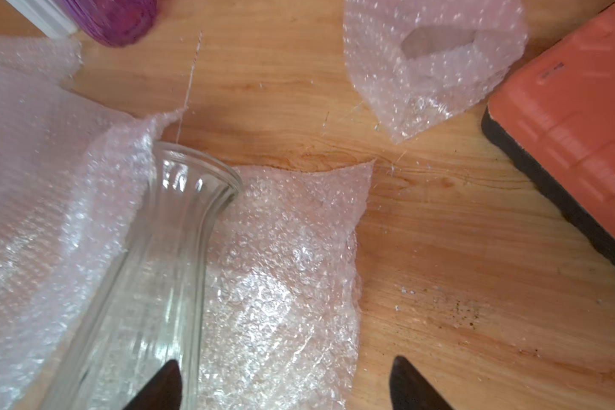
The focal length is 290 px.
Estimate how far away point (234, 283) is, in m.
0.27
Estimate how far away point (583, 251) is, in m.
0.22
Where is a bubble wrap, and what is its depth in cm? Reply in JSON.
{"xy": [434, 17], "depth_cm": 17.5}
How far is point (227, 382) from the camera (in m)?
0.24
